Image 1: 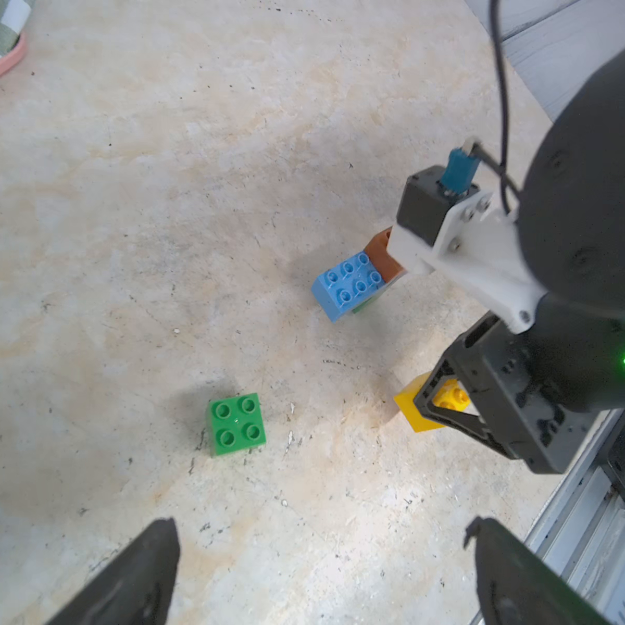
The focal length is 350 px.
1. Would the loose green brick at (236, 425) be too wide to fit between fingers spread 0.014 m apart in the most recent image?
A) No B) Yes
B)
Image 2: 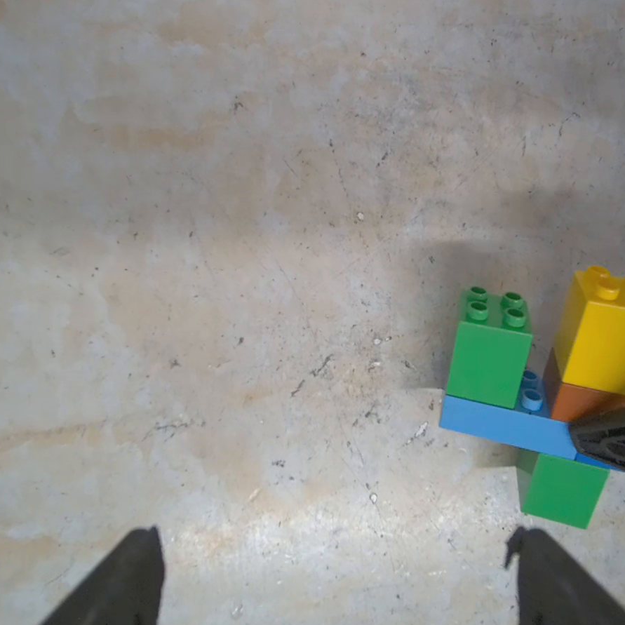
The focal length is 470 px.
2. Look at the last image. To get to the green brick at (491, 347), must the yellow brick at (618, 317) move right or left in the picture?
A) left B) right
A)
